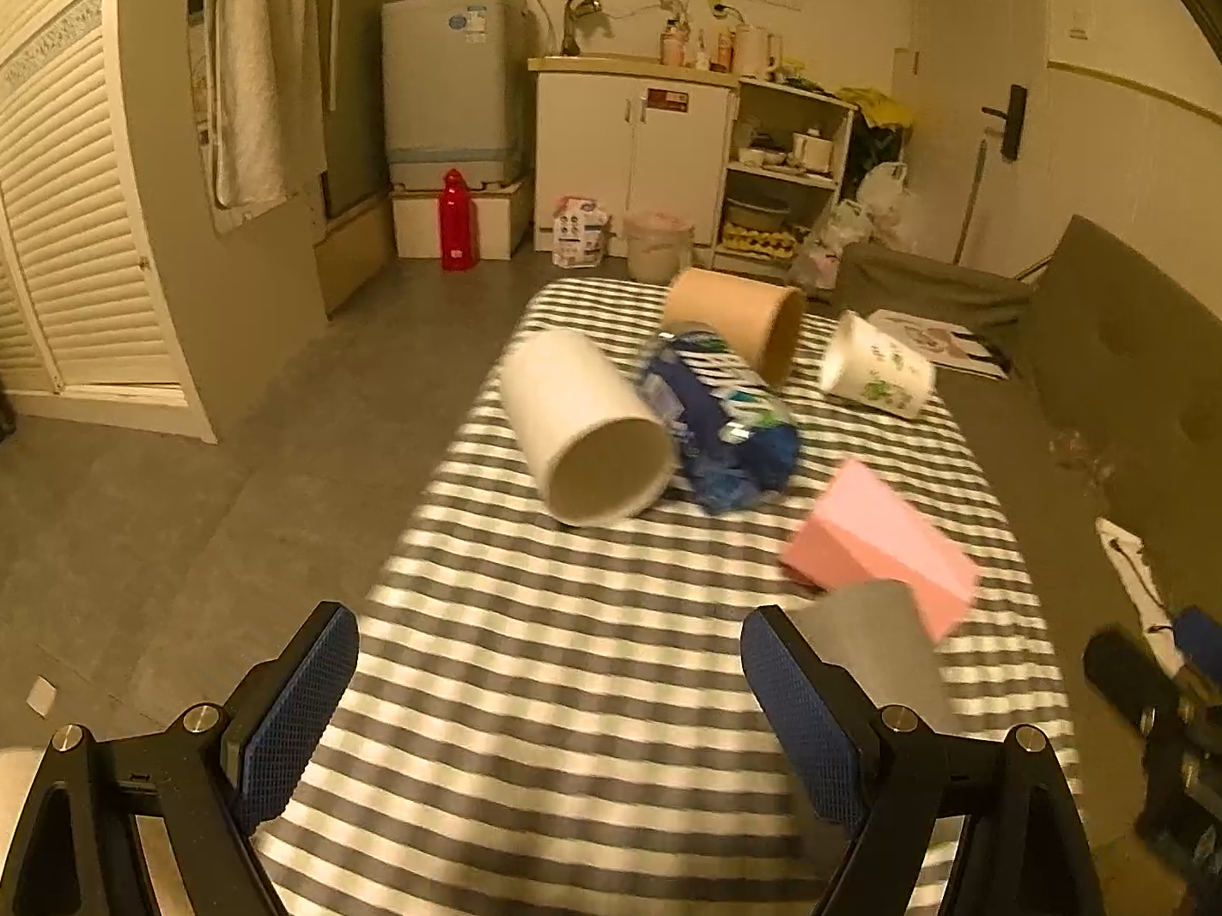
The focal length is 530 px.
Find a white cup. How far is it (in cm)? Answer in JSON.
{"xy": [585, 428], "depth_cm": 23.5}
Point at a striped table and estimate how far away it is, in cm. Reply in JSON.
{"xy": [568, 694], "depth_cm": 20.7}
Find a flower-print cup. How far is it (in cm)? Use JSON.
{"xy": [877, 368], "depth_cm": 33.6}
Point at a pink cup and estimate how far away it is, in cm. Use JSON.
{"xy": [881, 544], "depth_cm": 20.2}
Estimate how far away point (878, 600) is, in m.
0.161
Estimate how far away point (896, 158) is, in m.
1.525
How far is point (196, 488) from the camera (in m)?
0.982
